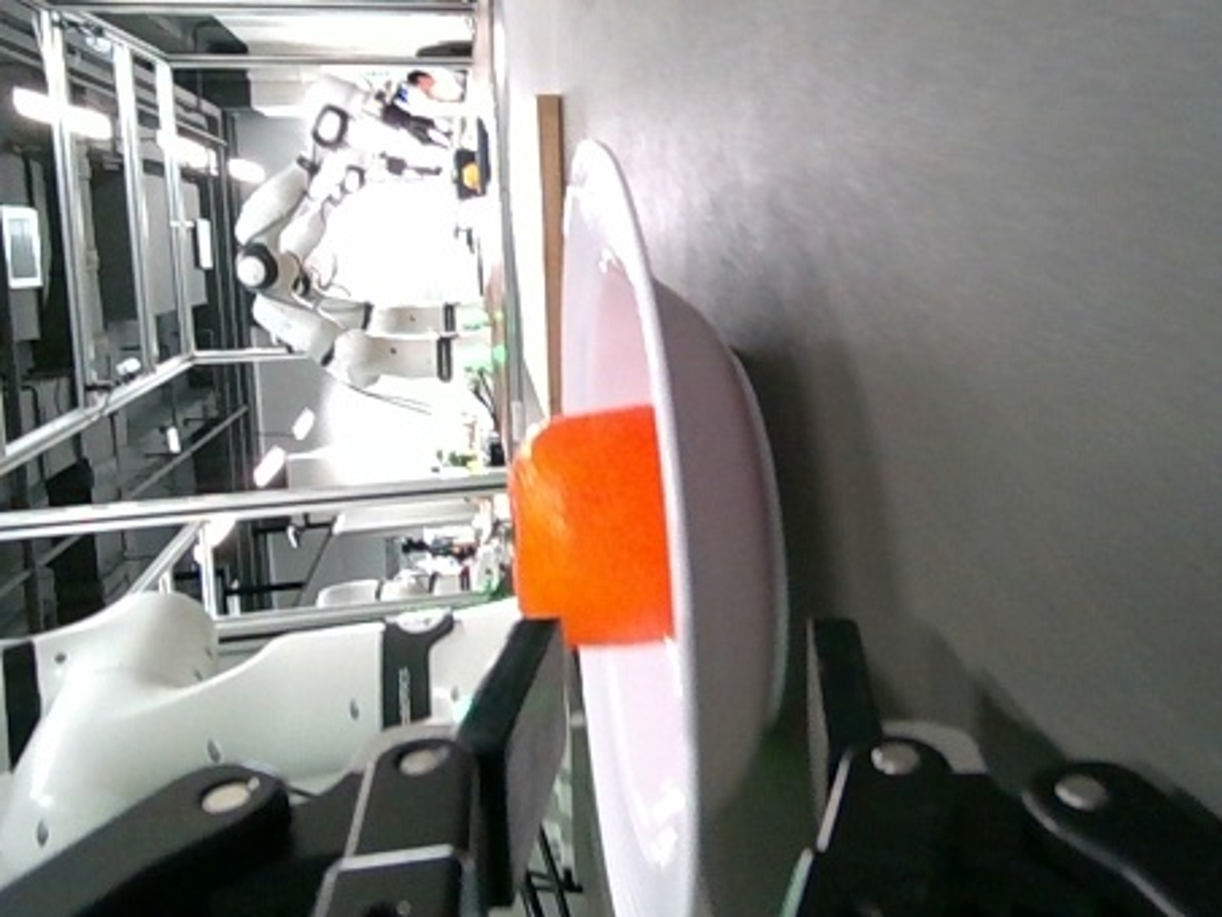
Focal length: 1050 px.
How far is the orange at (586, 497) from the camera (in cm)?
22.1
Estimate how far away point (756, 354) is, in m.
0.253
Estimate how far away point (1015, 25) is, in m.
0.133
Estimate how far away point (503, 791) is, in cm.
12.7
